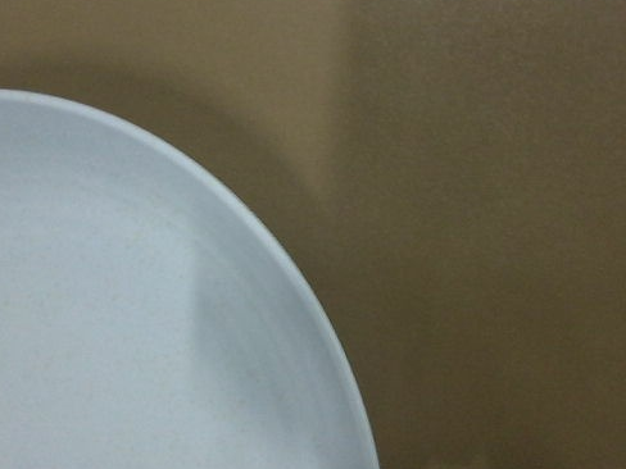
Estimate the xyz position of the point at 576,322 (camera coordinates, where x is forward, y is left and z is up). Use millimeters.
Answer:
(166, -74, -24)

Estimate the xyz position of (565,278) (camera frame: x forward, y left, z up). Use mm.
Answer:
(166, -71, -12)

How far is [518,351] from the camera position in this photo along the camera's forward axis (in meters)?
0.169

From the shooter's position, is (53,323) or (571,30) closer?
(571,30)

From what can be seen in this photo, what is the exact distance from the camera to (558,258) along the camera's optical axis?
166 mm

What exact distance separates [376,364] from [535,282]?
51 millimetres

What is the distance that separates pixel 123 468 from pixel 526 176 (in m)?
0.148

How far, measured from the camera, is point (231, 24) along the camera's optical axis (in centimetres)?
18.0

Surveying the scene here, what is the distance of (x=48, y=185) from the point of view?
0.584ft

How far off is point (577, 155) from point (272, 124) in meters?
0.088

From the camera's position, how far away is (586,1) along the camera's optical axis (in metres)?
0.160

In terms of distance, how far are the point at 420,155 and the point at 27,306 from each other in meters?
0.129

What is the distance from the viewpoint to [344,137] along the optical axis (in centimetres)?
17.5

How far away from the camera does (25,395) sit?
0.620 feet

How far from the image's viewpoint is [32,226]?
0.599 feet

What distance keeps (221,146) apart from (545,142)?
0.096 metres

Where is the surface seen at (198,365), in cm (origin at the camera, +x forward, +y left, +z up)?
(17.7, 3.4, -3.9)

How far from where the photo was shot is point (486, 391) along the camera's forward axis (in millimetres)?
171

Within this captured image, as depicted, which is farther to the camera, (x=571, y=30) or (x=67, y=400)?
(x=67, y=400)

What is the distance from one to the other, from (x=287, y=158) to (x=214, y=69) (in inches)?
1.43
